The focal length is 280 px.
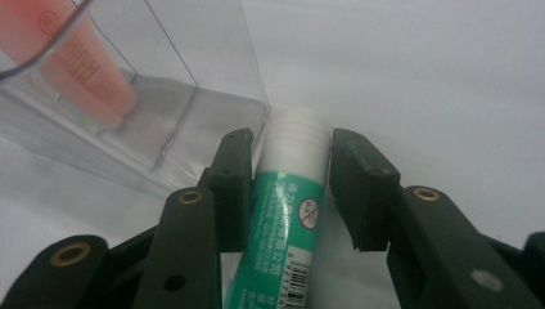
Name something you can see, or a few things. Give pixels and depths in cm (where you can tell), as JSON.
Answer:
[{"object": "green tube", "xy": [283, 219], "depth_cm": 7.7}, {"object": "clear organizer", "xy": [194, 122]}]

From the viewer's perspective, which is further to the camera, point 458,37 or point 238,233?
point 458,37

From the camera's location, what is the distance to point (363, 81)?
132mm

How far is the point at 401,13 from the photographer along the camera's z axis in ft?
0.480

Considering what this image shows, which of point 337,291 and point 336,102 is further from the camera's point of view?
point 336,102

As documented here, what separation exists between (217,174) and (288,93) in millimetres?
75

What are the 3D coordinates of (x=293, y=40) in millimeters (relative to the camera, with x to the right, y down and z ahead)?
(12, -61, 150)

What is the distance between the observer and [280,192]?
0.264 feet

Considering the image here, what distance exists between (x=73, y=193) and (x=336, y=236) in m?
0.122

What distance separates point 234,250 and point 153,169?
5.8 centimetres

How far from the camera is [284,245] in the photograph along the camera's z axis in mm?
74

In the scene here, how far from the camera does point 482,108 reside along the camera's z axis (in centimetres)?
11.6

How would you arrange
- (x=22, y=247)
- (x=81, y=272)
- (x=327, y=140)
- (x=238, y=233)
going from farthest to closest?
(x=22, y=247) → (x=327, y=140) → (x=238, y=233) → (x=81, y=272)

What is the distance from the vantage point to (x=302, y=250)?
0.249 feet

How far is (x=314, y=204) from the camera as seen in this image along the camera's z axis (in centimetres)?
8.3

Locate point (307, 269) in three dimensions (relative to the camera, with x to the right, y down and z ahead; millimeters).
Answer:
(10, 32, 76)

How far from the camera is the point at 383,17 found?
0.147 metres

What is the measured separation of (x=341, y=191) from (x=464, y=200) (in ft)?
0.169
